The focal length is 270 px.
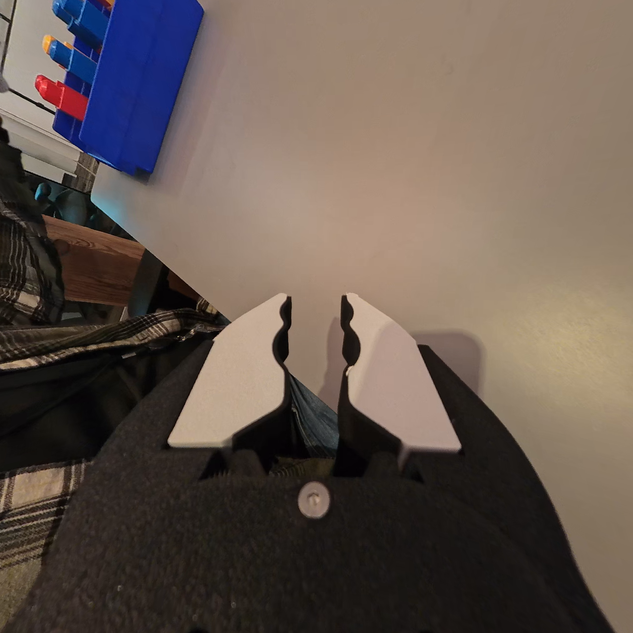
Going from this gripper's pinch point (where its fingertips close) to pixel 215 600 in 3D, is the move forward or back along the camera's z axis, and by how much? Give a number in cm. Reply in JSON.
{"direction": "back", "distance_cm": 10.6}

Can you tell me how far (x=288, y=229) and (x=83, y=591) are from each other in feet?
0.87

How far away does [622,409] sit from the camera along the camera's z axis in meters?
0.13

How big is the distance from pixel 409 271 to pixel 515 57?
0.496ft

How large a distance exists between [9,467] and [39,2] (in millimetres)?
5383

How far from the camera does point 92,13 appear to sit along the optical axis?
390mm

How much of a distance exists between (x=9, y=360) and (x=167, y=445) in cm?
35.3

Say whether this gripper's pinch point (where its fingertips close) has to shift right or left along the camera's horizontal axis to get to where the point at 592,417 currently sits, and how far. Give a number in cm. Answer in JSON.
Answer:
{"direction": "right", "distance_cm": 14.2}

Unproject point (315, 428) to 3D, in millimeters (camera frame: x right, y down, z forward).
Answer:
(-2, 164, 390)

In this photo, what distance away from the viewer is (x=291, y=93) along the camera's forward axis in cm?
28.9

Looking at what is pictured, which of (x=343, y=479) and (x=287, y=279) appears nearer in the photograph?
(x=343, y=479)

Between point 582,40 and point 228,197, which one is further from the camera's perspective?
point 228,197

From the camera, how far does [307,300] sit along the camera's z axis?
0.815ft

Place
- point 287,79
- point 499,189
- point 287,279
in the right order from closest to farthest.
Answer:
1. point 499,189
2. point 287,279
3. point 287,79

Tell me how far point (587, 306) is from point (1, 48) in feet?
18.13

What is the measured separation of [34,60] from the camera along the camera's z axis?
3.12 meters

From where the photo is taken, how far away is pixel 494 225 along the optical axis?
17.1cm

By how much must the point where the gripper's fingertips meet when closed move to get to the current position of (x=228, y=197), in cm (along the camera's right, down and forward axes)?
(-11.1, -14.0, 19.1)

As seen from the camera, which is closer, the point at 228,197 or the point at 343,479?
the point at 343,479

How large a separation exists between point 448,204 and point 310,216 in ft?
0.40

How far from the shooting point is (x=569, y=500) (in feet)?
0.45

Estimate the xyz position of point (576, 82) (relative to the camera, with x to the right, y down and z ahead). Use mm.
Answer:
(152, -137, 155)

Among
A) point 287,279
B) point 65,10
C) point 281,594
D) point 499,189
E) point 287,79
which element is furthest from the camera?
point 65,10

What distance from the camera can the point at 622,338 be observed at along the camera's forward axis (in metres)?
0.13

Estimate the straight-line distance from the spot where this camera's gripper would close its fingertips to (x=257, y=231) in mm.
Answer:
189

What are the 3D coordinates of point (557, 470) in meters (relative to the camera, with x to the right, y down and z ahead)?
(0.129, 0.082, 0.142)

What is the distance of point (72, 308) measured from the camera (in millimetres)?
2556
